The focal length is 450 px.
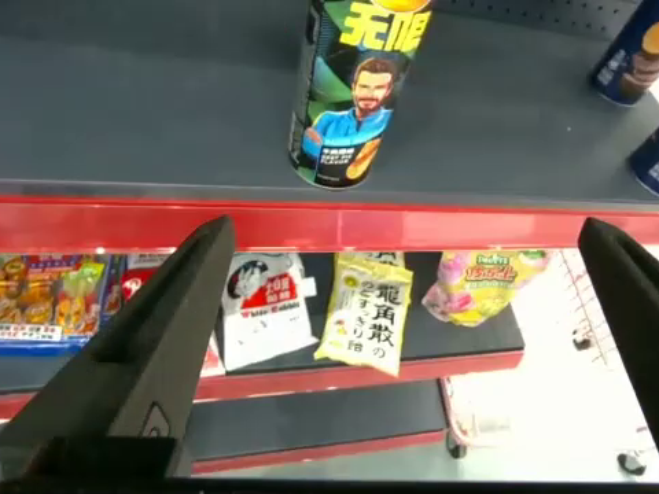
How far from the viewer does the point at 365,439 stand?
1.002 meters

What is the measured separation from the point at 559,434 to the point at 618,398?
0.761 ft

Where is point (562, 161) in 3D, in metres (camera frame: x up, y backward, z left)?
(0.081, -0.414, -0.219)

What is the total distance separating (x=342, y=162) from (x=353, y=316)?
42.7cm

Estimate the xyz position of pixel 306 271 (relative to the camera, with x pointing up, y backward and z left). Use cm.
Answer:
(-3.8, -76.0, 3.4)

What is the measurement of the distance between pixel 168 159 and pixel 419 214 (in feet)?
0.610

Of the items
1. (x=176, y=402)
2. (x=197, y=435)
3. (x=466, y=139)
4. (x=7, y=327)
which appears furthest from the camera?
(x=197, y=435)

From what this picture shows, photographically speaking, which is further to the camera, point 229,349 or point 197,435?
point 197,435

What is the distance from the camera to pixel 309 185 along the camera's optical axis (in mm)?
336

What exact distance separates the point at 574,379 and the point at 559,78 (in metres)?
1.008

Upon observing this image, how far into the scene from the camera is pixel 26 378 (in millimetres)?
620

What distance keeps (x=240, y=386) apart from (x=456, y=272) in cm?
35.2

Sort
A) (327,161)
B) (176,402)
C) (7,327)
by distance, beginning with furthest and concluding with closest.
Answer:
1. (7,327)
2. (327,161)
3. (176,402)

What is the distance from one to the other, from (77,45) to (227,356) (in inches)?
16.47

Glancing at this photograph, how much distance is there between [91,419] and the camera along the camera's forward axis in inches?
2.78

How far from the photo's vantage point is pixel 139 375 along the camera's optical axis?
0.258ft

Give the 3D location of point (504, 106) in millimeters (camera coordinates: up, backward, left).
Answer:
(142, -449, -177)

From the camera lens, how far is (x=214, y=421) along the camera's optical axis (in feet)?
3.176

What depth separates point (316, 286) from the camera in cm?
74.4

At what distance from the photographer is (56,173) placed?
0.313 metres

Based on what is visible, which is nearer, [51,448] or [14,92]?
[51,448]

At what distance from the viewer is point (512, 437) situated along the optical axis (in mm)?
1106

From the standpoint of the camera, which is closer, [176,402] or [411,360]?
[176,402]
